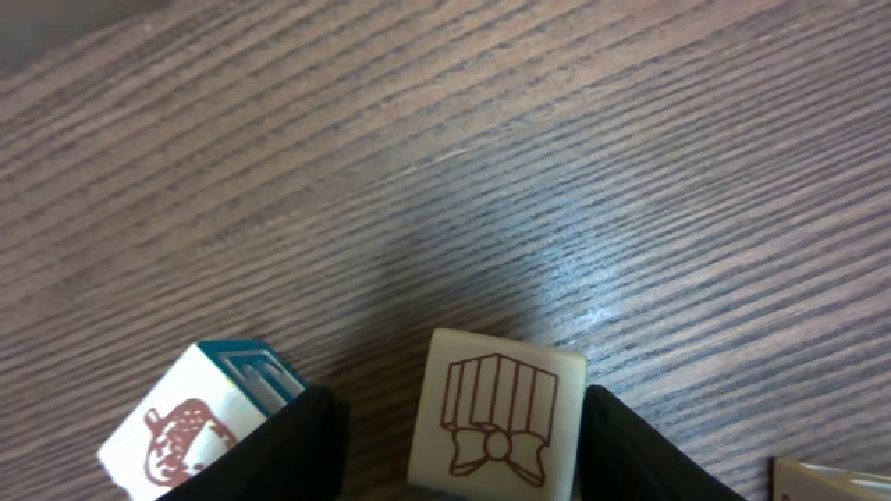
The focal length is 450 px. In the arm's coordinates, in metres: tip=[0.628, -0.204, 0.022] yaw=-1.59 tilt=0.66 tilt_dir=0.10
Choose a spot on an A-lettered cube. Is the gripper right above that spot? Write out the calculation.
A-lettered cube: at (230, 382)
Where the gripper would land: (442, 411)
Error right in the image ≈ -0.042 m
Error up in the image ≈ 0.006 m
Image right, in the arm's axes = (cos(yaw), sin(yaw)) = (cos(-1.59), sin(-1.59)) = (-0.019, -1.000)
Image up, in the arm's axes = (-sin(yaw), cos(yaw)) = (1.000, -0.019)
Move = error right · image right + error up · image up = -0.042 · (-0.019, -1.000) + 0.006 · (1.000, -0.019) = (0.007, 0.042) m
Target = tip + move = (0.628, -0.204) + (0.007, 0.042) = (0.635, -0.162) m
Length of the move = √(0.007² + 0.042²) = 0.043 m
Lined up (within 0.02 m)? 0.043 ≥ 0.02, so no
